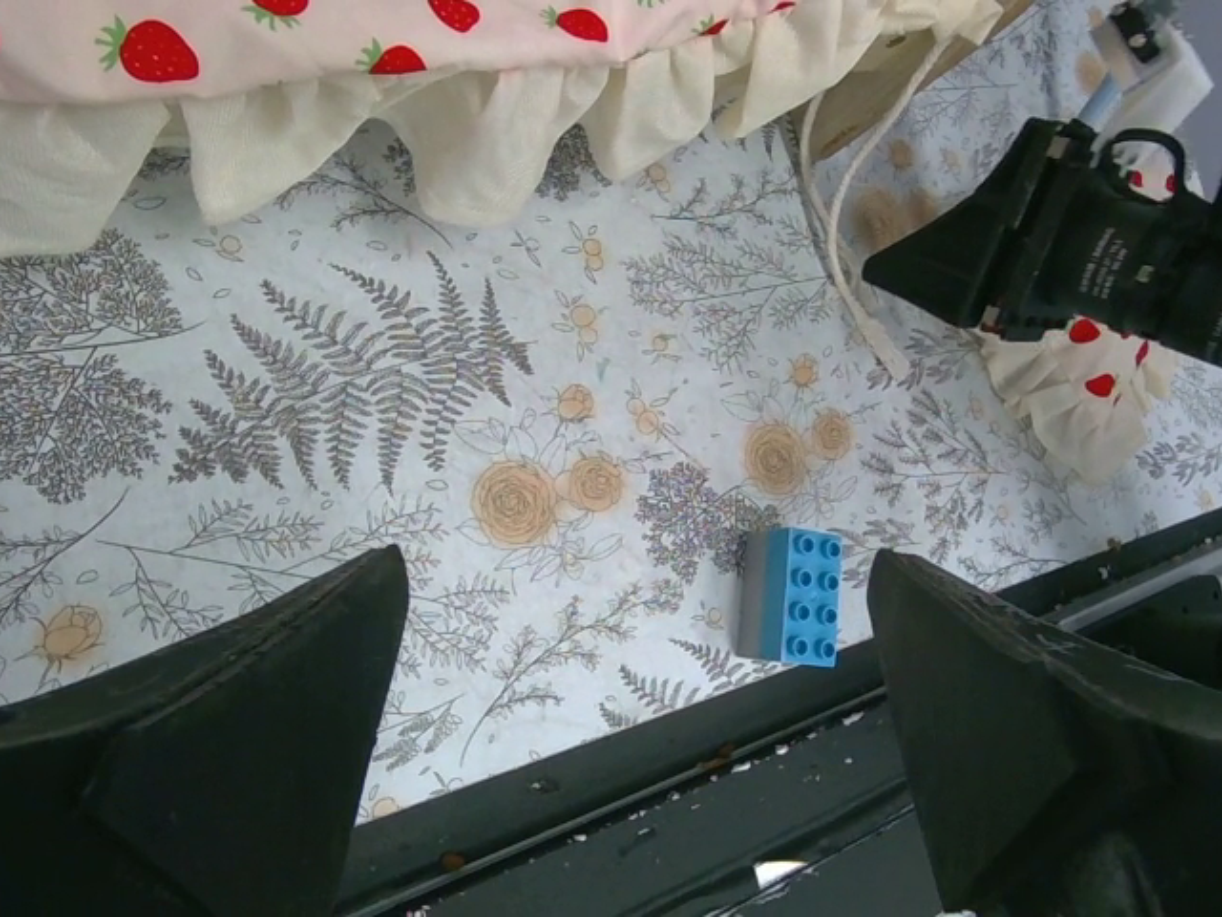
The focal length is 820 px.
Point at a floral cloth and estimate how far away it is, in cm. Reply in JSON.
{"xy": [167, 415], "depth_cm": 31.6}
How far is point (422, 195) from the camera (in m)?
0.32
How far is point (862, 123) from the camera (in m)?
0.45
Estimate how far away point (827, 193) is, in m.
0.49
